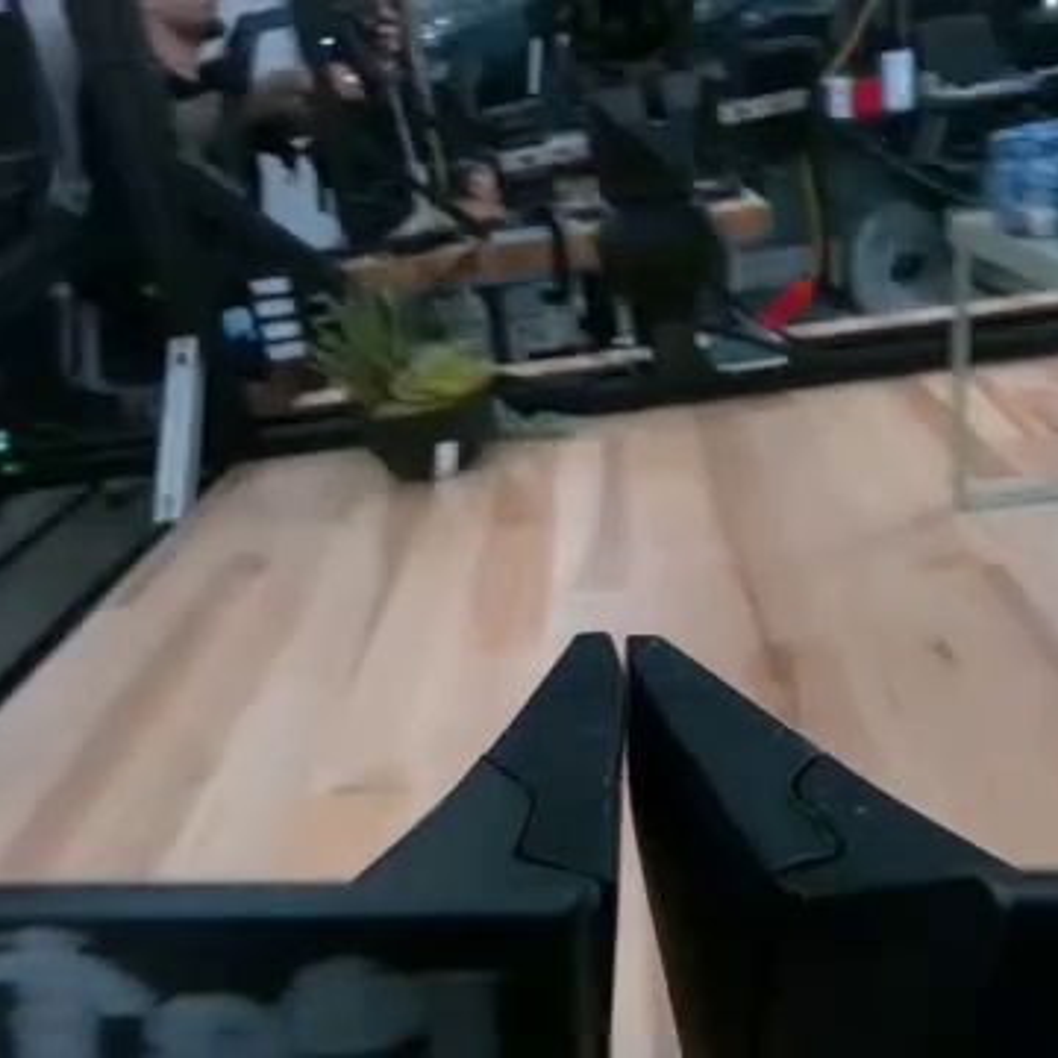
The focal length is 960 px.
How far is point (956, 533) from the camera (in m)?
0.48
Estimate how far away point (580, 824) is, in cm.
6.5
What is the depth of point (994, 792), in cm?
31.7
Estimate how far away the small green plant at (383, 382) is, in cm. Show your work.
True span ≈ 6.8 cm
Edges: (365, 412), (416, 333)
Span in the image = √((416 − 365)² + (412 − 333)²) = 94 px
Distance = focal length × true span ÷ span in the image = 960 × 6.8 ÷ 94 = 69.4 cm
